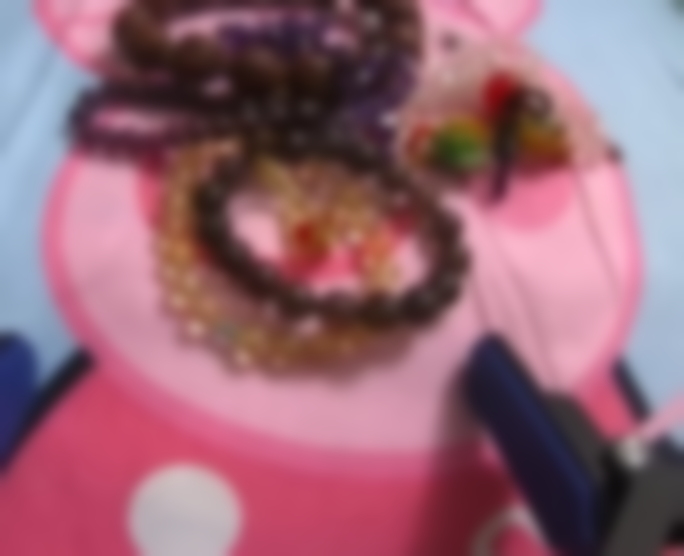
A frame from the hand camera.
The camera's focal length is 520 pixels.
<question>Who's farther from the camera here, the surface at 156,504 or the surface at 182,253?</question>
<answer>surface at 182,253</answer>
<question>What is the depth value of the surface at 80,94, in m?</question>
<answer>0.138</answer>
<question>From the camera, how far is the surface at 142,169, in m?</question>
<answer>0.133</answer>
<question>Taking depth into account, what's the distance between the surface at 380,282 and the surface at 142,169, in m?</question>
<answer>0.071</answer>
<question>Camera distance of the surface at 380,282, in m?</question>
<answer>0.126</answer>
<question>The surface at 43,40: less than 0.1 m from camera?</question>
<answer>No</answer>
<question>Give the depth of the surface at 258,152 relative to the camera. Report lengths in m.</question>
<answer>0.134</answer>
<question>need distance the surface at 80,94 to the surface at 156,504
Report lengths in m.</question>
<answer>0.120</answer>
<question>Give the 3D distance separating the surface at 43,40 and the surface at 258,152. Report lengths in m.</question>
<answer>0.102</answer>
